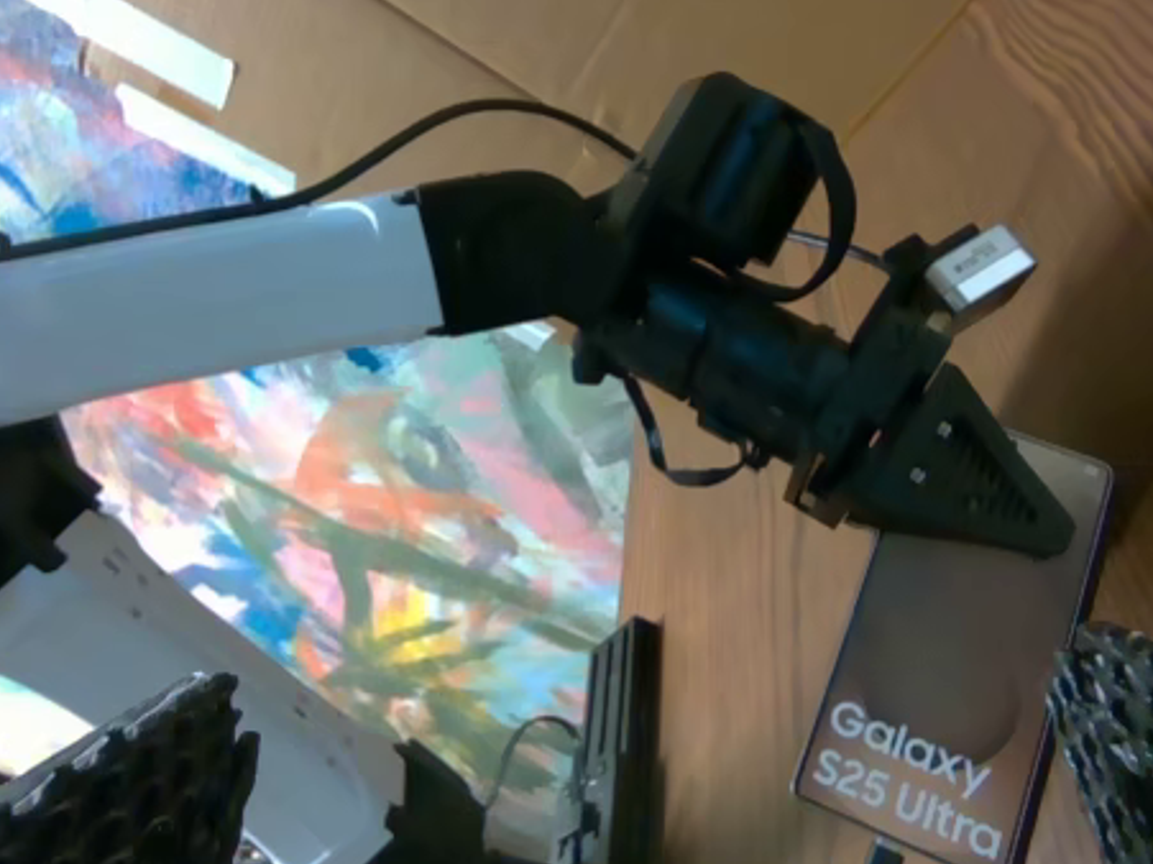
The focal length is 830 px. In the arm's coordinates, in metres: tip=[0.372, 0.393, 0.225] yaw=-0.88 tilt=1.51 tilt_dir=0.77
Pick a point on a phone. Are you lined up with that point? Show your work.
Phone: at (926, 747)
Where the gripper would land if lowered straight down: below the picture
Offset right in the picture ≈ -0.075 m
Offset up in the picture ≈ 0.131 m
Picture right, in the arm's axes = (cos(yaw), sin(yaw)) = (cos(-0.88), sin(-0.88)) = (0.637, -0.771)
Picture up, in the arm's axes = (-sin(yaw), cos(yaw)) = (0.771, 0.637)
Move = offset right × picture right + offset up × picture up = -0.075 × (0.637, -0.771) + 0.131 × (0.771, 0.637) = (0.053, 0.141) m
Target = tip + move = (0.372, 0.393) + (0.053, 0.141) = (0.425, 0.534) m
Distance to move = √(0.053² + 0.141²) = 0.151 m
Lined up (within 0.02 m)? 0.151 ≥ 0.02, so no
